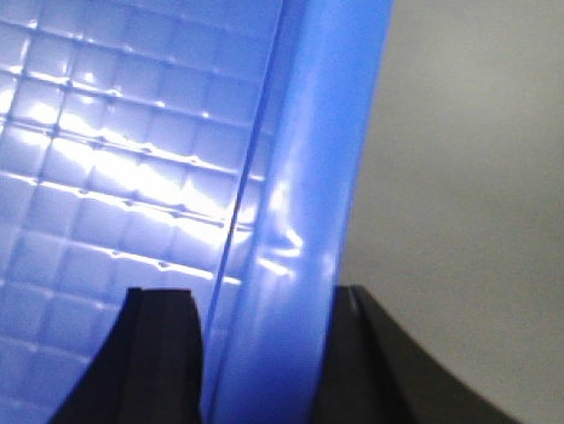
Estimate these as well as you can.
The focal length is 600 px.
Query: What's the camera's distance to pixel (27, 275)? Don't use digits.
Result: Twenty-four centimetres
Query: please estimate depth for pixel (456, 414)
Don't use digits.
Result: Eight centimetres
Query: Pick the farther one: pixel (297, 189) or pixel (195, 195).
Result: Pixel (195, 195)
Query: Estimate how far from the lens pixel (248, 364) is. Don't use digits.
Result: Ten centimetres
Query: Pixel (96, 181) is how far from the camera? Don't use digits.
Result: Twenty-five centimetres
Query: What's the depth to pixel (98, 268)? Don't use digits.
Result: Twenty-five centimetres
